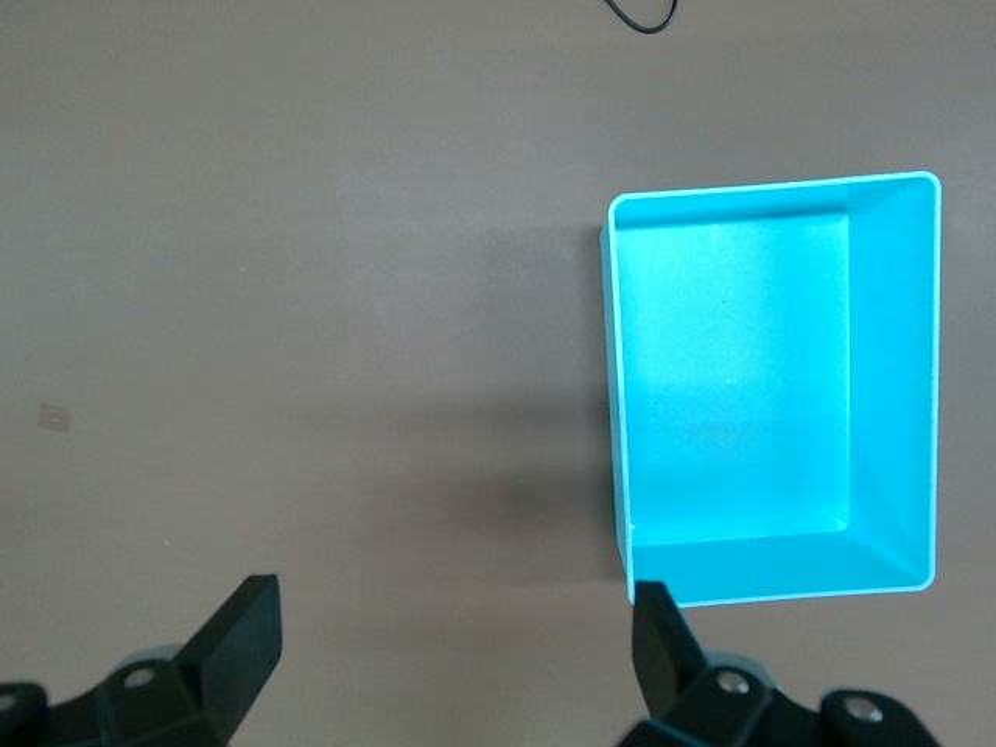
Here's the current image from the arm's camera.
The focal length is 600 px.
Relative to where the hand is now, is the box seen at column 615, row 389 left or right? Use a full sentence. Answer: Horizontally, the box is offset from the gripper to the right.
How far ahead of the fingertips is the box, measured along the gripper's pointing direction? A rough figure will do. Use a full sentence. Answer: To be level with the box, the gripper must still advance 34 cm.
Hand frame: the box's up/down offset from the tool axis? A rough figure will do. Use a full sentence. Answer: In gripper coordinates, the vertical delta from the gripper's pointing axis to the box is 1 cm up.
